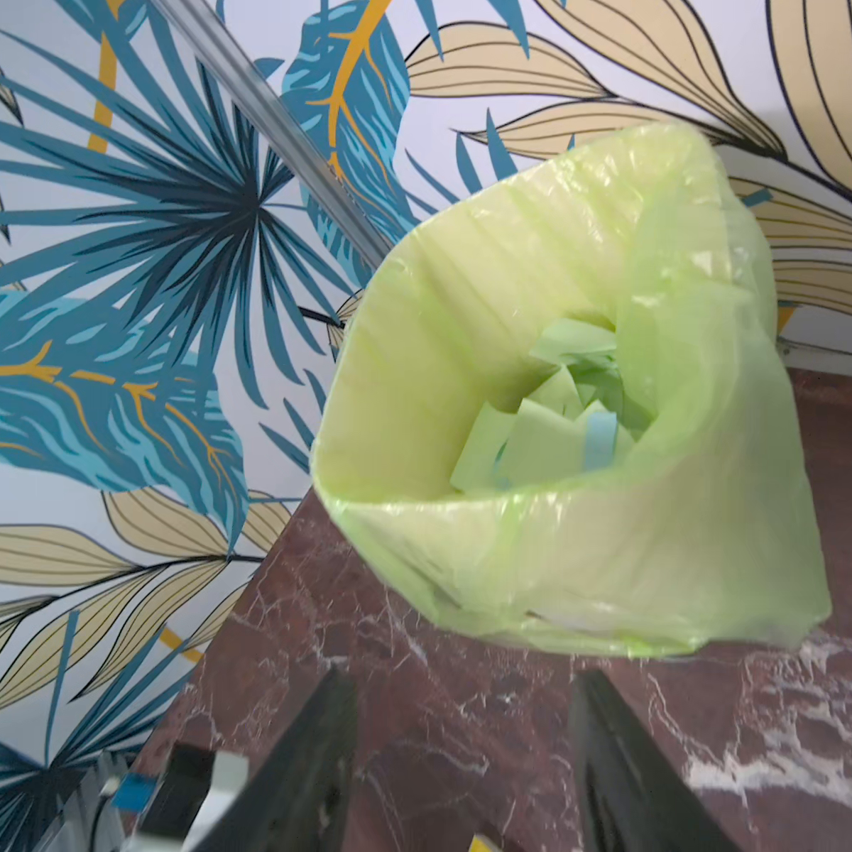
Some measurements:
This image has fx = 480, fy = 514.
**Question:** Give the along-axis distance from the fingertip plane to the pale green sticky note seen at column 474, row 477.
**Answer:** ~8.9 inches.

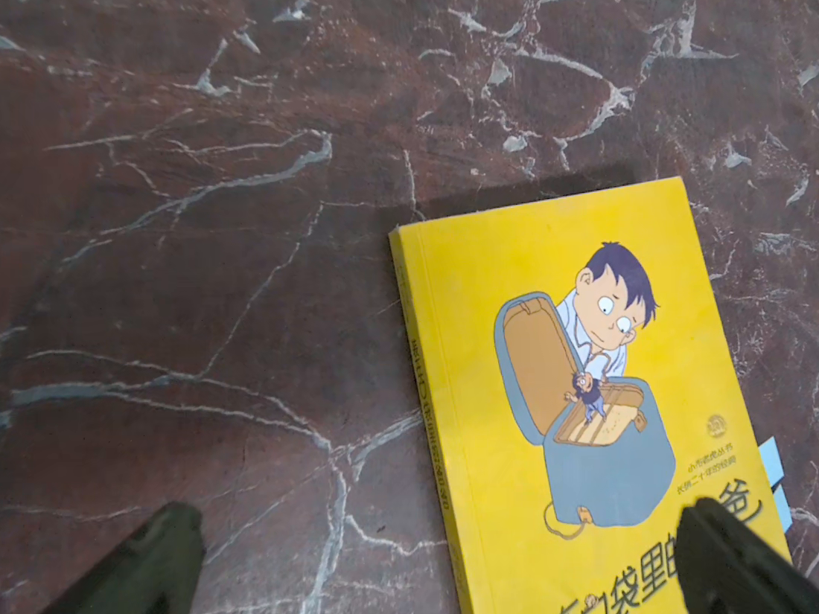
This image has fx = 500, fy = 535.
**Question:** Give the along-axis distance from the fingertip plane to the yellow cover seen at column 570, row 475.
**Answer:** ~2.9 inches.

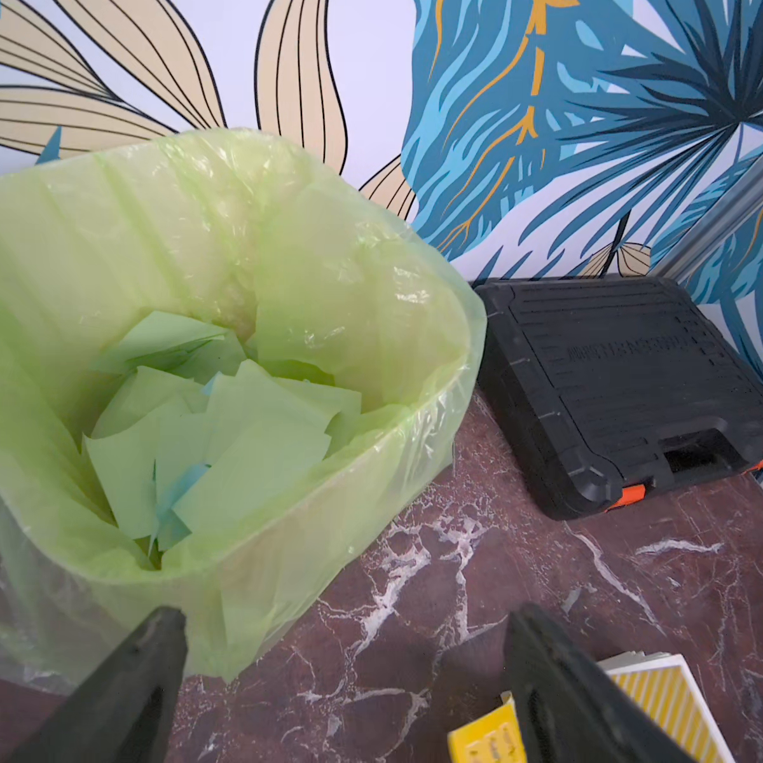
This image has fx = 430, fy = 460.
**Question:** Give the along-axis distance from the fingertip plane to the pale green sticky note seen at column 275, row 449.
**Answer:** ~6.0 inches.

